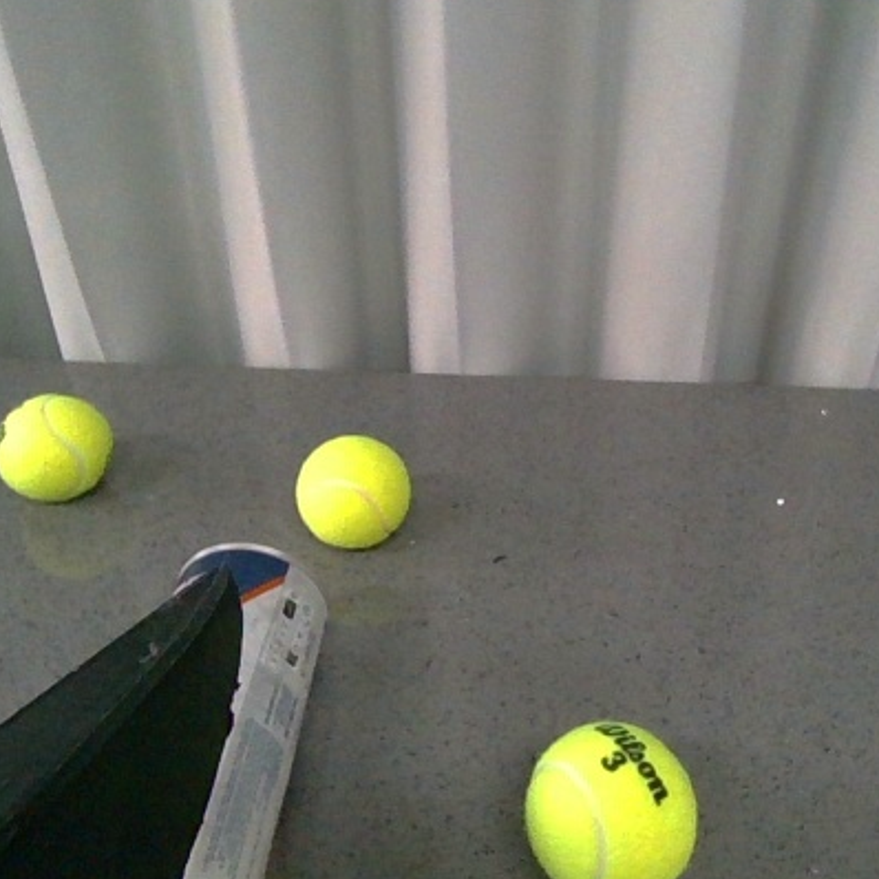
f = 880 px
Question: If the gripper must move away from the can @ x=252, y=710, should it shift left or right in this view?
Answer: Right

Question: Which direction, right or left, should a viewer glance to move from the tennis ball @ x=610, y=813 over to the can @ x=252, y=710 in this picture?
Answer: Left

